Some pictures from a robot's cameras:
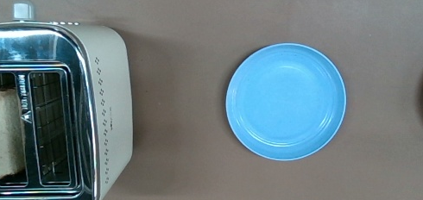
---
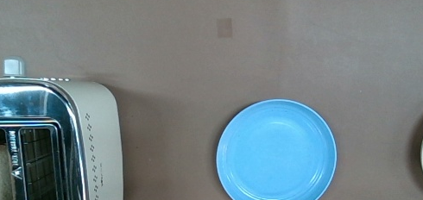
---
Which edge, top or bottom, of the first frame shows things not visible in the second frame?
bottom
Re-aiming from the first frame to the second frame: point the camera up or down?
up
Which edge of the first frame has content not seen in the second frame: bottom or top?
bottom
